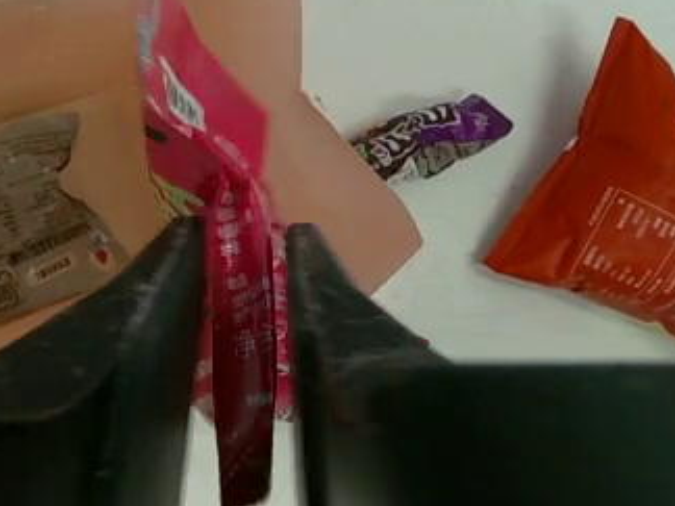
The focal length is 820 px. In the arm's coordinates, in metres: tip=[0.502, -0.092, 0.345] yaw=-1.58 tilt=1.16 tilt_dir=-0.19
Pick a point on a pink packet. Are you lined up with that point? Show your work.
Pink packet: at (207, 130)
Spot straight below the gripper: (242, 239)
Error right in the image ≈ -0.008 m
Error up in the image ≈ 0.019 m
Image right, in the arm's axes = (cos(yaw), sin(yaw)) = (cos(-1.58), sin(-1.58)) = (-0.009, -1.000)
Image up, in the arm's axes = (-sin(yaw), cos(yaw)) = (1.000, -0.009)
Move = error right · image right + error up · image up = -0.008 · (-0.009, -1.000) + 0.019 · (1.000, -0.009) = (0.019, 0.008) m
Goal = tip + move = (0.502, -0.092) + (0.019, 0.008) = (0.521, -0.084) m
Distance to move = √(0.019² + 0.008²) = 0.021 m
Lined up (within 0.02 m)? 0.021 ≥ 0.02, so no
